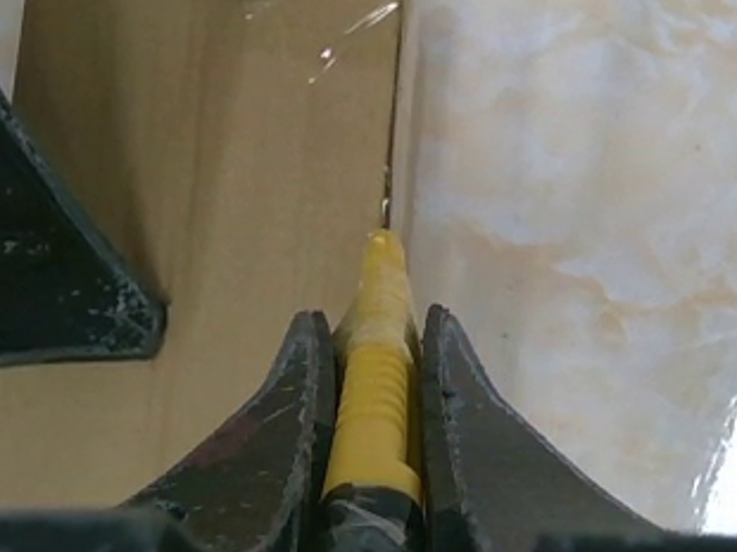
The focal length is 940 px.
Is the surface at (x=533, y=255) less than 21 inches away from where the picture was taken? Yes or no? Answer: Yes.
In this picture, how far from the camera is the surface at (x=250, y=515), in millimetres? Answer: 78 millimetres or so.
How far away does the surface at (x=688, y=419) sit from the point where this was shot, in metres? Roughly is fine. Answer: About 0.25 metres.
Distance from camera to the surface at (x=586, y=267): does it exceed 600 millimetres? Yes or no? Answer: No.
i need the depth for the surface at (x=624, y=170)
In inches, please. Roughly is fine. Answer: About 10 inches from the camera.
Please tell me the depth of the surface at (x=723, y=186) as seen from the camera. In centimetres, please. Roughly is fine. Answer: 25 centimetres.
